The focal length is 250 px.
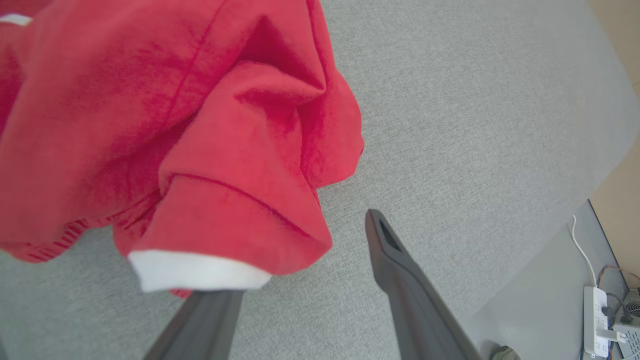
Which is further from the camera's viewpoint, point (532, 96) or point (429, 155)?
point (532, 96)

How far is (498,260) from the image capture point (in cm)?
20.4

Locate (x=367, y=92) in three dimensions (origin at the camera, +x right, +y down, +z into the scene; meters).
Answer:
(0.040, -0.088, 0.201)

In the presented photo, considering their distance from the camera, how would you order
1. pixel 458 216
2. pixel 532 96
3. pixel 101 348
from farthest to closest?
pixel 532 96, pixel 458 216, pixel 101 348

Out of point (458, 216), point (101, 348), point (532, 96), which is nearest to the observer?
point (101, 348)

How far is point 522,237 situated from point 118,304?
315 mm

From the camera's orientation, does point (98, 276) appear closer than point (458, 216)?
Yes

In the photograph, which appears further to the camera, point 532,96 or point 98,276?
point 532,96

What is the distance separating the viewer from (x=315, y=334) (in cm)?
16.3

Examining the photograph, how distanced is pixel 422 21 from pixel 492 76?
0.295 ft

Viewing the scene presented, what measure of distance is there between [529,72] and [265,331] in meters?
0.355

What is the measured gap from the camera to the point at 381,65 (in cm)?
21.1

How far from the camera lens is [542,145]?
0.234m

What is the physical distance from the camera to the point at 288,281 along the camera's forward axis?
16.4 cm

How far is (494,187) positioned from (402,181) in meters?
0.092

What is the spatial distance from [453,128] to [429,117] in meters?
0.024

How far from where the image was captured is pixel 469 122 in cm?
21.9

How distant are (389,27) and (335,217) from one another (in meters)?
0.186

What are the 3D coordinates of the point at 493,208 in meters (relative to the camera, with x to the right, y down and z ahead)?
(0.151, 0.008, 0.209)

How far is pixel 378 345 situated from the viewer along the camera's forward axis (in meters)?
0.172

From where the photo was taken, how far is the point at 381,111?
20.0 centimetres

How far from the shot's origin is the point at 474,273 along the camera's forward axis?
0.196 m

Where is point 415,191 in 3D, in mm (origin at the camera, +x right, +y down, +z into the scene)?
(76, -6, 193)
